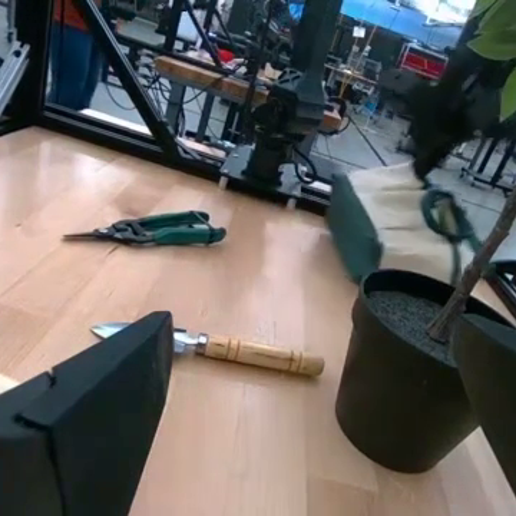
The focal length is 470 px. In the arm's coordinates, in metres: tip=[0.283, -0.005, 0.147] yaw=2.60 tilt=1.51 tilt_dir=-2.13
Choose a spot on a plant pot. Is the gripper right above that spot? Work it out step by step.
Plant pot: at (403, 410)
Spot straight below the gripper: below the image
Gap right in the image ~ 0.101 m
Gap up in the image ~ 0.124 m
Image right, in the arm's axes = (cos(yaw), sin(yaw)) = (cos(2.60), sin(2.60)) = (-0.857, 0.516)
Image up, in the arm's axes = (-sin(yaw), cos(yaw)) = (-0.516, -0.857)
Move = gap right * image right + gap up * image up = 0.101 * (-0.857, 0.516) + 0.124 * (-0.516, -0.857) = (-0.151, -0.054) m
New position = tip + move = (0.283, -0.005) + (-0.151, -0.054) = (0.132, -0.059) m
Length of the move = sqrt((-0.151)**2 + (-0.054)**2) = 0.160 m
Lined up (within 0.02 m)? 0.160 >= 0.02, so no
